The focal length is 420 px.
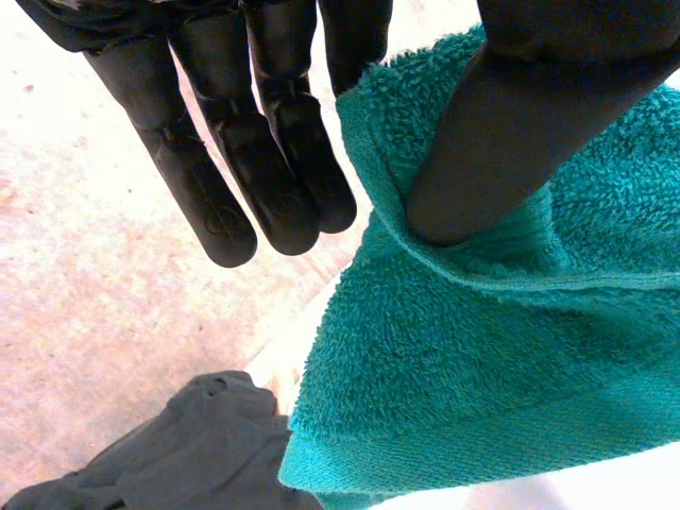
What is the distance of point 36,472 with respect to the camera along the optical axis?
22.77 inches

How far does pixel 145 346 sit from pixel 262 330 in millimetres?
178

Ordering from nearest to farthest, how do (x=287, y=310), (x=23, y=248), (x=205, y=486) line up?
(x=205, y=486)
(x=23, y=248)
(x=287, y=310)

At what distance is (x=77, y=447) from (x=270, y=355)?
0.988ft

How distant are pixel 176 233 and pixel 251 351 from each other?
22.2 cm

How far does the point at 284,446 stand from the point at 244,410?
0.062 meters

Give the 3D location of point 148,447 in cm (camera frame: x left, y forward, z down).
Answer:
(19.6, 41.9, 19.2)

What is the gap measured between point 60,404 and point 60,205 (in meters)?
0.278

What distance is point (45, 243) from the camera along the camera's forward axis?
55.7 cm

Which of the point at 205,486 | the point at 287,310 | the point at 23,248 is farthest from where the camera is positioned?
the point at 287,310

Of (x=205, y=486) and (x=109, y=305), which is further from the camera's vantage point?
(x=109, y=305)

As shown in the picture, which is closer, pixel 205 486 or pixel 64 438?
pixel 205 486

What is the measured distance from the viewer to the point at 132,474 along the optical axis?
0.365m

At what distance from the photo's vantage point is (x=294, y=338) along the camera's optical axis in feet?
2.108

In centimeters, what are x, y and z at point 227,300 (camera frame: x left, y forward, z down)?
(17.9, 66.1, 6.6)

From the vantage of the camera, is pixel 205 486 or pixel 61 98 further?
pixel 61 98

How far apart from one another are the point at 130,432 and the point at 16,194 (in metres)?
0.370

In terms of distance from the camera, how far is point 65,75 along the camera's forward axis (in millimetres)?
549

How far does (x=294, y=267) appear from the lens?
0.700 meters

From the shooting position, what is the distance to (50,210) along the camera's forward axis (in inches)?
21.91

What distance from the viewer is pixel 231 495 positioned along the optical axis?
32.3cm

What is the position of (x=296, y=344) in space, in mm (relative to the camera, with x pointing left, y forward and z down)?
(65, 619, 128)

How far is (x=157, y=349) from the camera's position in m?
0.626
